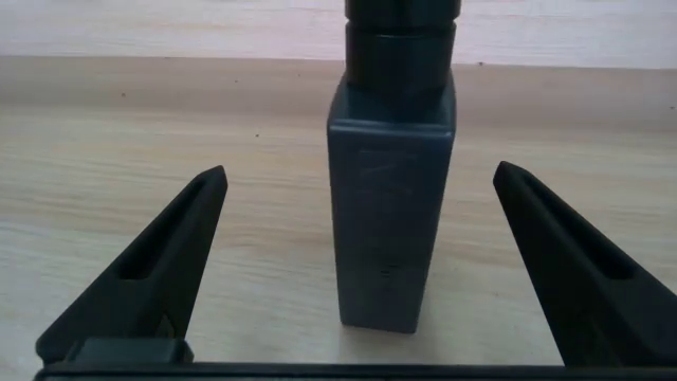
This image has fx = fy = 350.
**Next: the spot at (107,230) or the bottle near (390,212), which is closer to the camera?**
The bottle near (390,212), I think.

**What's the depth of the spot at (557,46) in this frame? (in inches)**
Maybe 14.6 inches.

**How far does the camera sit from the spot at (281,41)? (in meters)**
0.403 meters from the camera.

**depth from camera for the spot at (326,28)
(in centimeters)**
Close to 38.3 centimeters.

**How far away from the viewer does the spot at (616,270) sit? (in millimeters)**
Around 78 millimeters.

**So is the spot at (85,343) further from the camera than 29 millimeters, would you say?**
yes

